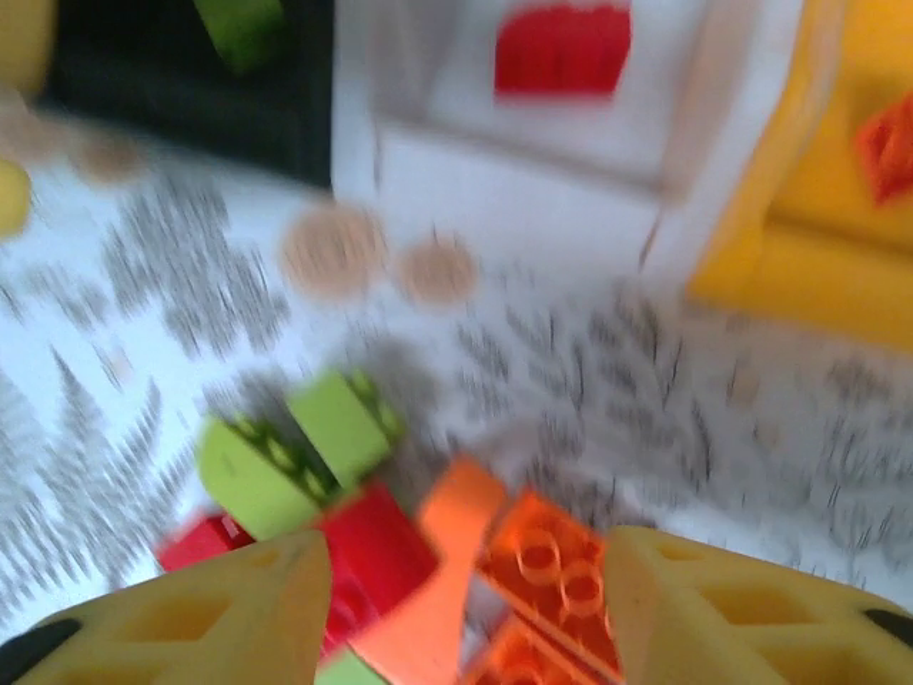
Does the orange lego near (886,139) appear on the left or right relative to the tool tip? Looks like right.
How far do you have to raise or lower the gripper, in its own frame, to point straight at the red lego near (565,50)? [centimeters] The TCP, moving up or down in the end effector's frame to center on the red lego near (565,50), needs to go 8.3 cm up.
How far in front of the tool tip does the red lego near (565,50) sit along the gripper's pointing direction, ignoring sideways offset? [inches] Looks like 6.2 in.
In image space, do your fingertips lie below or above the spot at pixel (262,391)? In the camera image, the fingertips are below the spot at pixel (262,391).
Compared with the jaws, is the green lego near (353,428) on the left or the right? From what I can see, left.
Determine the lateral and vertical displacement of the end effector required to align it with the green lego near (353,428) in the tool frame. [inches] Shift 1.3 in to the left and 1.0 in down.
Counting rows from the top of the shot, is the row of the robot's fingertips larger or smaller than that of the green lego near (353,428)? The row number is larger for the robot's fingertips.
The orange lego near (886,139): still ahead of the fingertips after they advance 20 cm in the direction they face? no
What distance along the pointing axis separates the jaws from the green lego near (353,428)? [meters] Around 0.075 m to go.
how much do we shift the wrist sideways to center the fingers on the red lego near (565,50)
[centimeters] Looks like 3.8 cm to the right.
